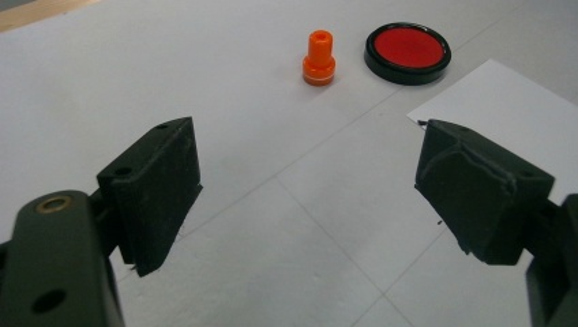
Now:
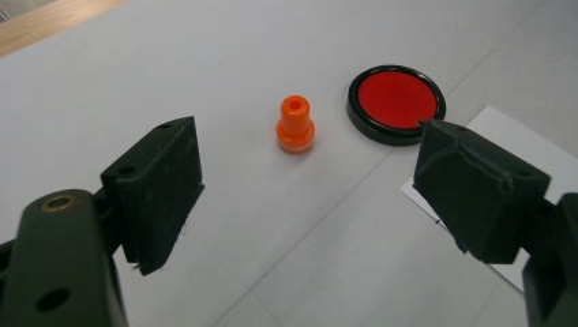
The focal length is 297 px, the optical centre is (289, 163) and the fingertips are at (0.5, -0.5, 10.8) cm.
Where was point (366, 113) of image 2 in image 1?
[381, 57]
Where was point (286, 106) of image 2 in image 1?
[313, 37]
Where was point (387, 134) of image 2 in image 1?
[399, 72]
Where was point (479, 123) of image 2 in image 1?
[481, 71]
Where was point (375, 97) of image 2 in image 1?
[390, 46]
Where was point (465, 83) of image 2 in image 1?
[472, 43]
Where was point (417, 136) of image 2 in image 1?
[424, 75]
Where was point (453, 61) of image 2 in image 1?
[462, 26]
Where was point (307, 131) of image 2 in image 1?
[329, 64]
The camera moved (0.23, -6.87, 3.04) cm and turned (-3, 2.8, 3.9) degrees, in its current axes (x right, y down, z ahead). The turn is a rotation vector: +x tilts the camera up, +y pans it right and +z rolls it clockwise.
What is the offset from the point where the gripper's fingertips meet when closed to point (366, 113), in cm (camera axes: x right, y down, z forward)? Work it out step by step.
Same point in image 1: (381, 57)
Lens distortion: small
Without the rotation = (381, 57) rotated by (3, -2.8, -3.9) degrees = (359, 35)
Disparity in y = 35 - 113 = -78 px
Pixels from centre = 35 - 163 = -128 px
Depth = (focal length * move down - pixels from centre * move ahead) / disparity = (297 * (-6.87) - (-128) * 3.04) / (-78) = (-2040.39 - (-389.12)) / (-78) = -1651.27 / (-78) = 21.2 cm
Right of the camera = (x - centre x) * depth / focal length = (366 - 289) * 21.2 / 297 = 5.5 cm
Down from the camera = (y - centre y) * depth / focal length = (113 - 163) * 21.2 / 297 = -3.6 cm
From the fingertips = (right, down, depth) - fingertips = (5.5, -3.6, 21.2) - (0.5, -0.5, 10.8) = (5.0, -3.1, 10.4) cm
Is that point where the fingertips would close? no
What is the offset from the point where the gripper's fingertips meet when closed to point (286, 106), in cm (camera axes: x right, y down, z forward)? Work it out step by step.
Same point in image 1: (313, 37)
Lens distortion: small
Without the rotation = (313, 37) rotated by (3, -2.8, -3.9) degrees = (290, 18)
Disparity in y = 18 - 106 = -88 px
Pixels from centre = 18 - 163 = -145 px
Depth = (focal length * move down - pixels from centre * move ahead) / disparity = (297 * (-6.87) - (-145) * 3.04) / (-88) = (-2040.39 - (-440.8)) / (-88) = -1599.59 / (-88) = 18.2 cm
Right of the camera = (x - centre x) * depth / focal length = (286 - 289) * 18.2 / 297 = -0.2 cm
Down from the camera = (y - centre y) * depth / focal length = (106 - 163) * 18.2 / 297 = -3.5 cm
From the fingertips = (right, down, depth) - fingertips = (-0.2, -3.5, 18.2) - (0.5, -0.5, 10.8) = (-0.7, -3.0, 7.4) cm
Is that point where the fingertips would close? no
